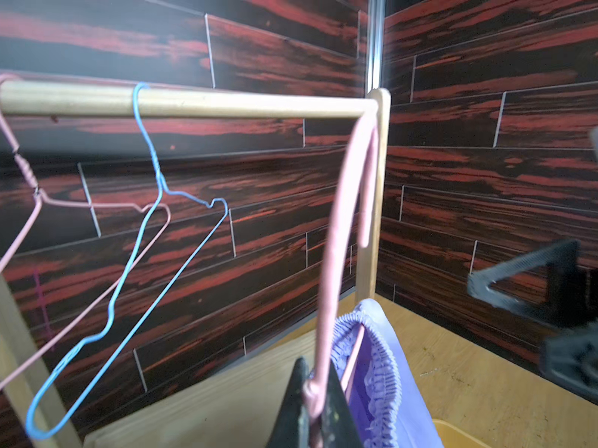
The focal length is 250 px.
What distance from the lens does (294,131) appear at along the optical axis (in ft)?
2.061

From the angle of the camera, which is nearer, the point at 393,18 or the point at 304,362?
the point at 304,362

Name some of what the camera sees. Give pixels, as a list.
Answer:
- pink hanger (333,248)

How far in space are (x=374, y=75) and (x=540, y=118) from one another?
43.0 cm

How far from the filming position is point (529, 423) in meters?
0.472

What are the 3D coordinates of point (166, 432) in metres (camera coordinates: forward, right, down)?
(0.485, -0.252, 0.372)

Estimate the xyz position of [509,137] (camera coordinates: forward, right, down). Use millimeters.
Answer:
(552, 478, -185)

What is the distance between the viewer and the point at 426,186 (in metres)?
0.718

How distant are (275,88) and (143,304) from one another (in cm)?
49.9

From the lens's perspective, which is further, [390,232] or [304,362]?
[390,232]

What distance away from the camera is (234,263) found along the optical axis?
0.599 metres

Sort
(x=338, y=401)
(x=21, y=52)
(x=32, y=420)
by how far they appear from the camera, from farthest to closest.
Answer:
(x=21, y=52) → (x=32, y=420) → (x=338, y=401)

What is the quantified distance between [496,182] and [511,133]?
0.342ft

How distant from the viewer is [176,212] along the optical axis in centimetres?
49.2

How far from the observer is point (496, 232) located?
60.8 cm

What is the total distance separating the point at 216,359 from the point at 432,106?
829 mm

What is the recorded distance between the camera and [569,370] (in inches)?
3.98

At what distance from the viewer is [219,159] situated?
52.3 centimetres
